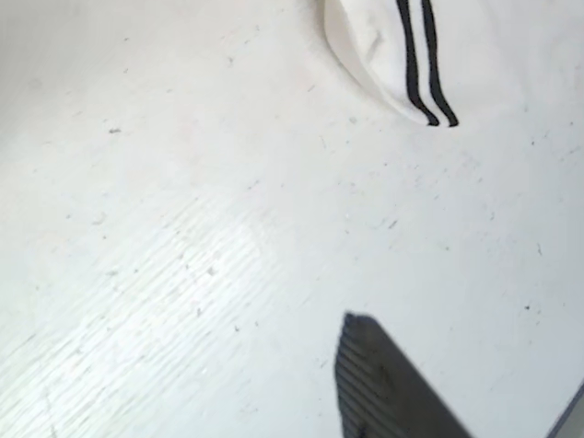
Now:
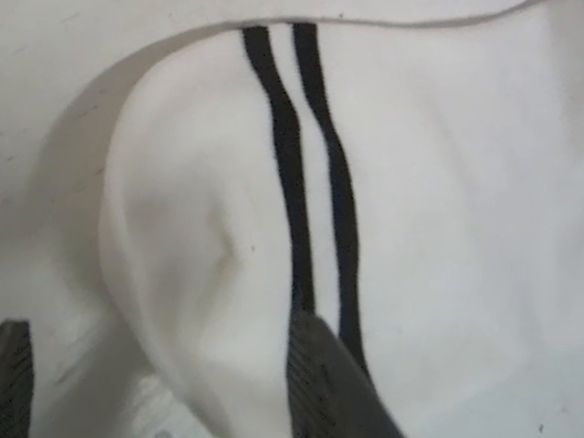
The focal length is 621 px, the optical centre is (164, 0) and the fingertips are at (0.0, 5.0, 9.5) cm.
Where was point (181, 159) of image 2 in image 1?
out of view
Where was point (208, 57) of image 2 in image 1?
out of view
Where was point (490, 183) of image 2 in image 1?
[503, 13]
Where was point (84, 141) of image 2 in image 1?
out of view
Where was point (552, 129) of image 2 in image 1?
out of view
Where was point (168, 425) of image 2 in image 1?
[355, 114]
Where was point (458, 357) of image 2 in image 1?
[488, 96]
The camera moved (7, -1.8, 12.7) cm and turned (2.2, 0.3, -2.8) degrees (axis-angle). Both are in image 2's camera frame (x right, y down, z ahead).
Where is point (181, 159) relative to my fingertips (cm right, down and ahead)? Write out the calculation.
In image 1: out of view, so can't triangulate
Depth ≈ 11.9 cm
Right of the camera = (x - centre x) · depth / focal length = (181 - 164) · 11.9 / 621 = 0.3 cm
Down from the camera = (y - centre y) · depth / focal length = (159 - 0) · 11.9 / 621 = 3.0 cm
Offset = (right, down, depth) - fingertips = (0.3, 3.0, 11.9) - (0.0, 5.0, 9.5) = (0.3, -2.0, 2.4) cm
Would the fingertips close on that exact spot? no
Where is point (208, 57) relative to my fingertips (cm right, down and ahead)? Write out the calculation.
In image 1: out of view, so can't triangulate
Depth ≈ 12.3 cm
Right of the camera = (x - centre x) · depth / focal length = (208 - 164) · 12.3 / 621 = 0.9 cm
Down from the camera = (y - centre y) · depth / focal length = (57 - 0) · 12.3 / 621 = 1.1 cm
Offset = (right, down, depth) - fingertips = (0.9, 1.1, 12.3) - (0.0, 5.0, 9.5) = (0.9, -3.9, 2.8) cm
Would the fingertips close on that exact spot? no
